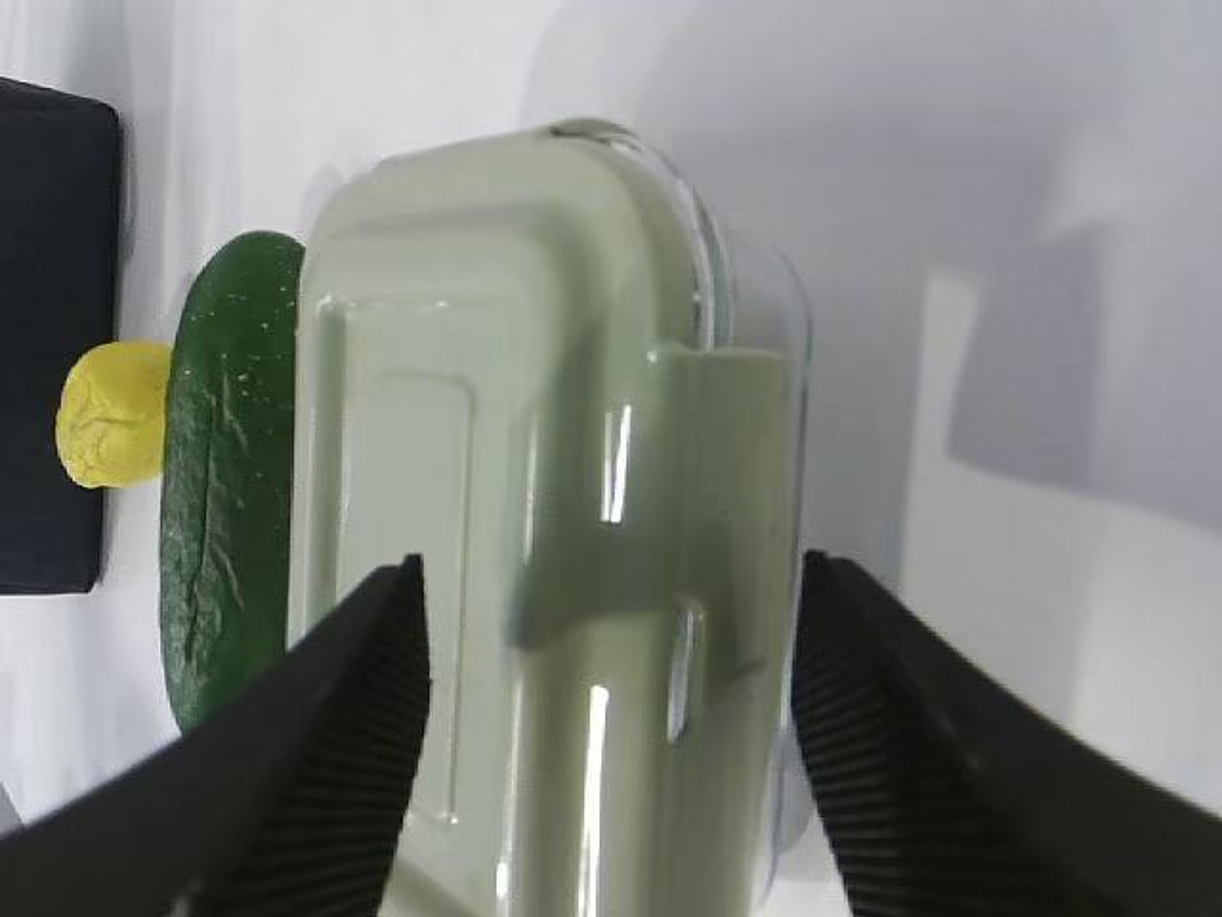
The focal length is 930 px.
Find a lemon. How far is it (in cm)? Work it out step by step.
Location: (111, 405)
Edge pixels: (106, 486), (116, 343)
Size in pixels = sqrt((116 - 106)^2 + (486 - 343)^2) = 143 px
Actual size: about 5.5 cm
Distance from the camera = focal length * actual size / size in pixels = 930 * 5.5 / 143 = 35.8 cm
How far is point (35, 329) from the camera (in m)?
0.401
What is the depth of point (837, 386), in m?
0.161
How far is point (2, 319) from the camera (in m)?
0.390
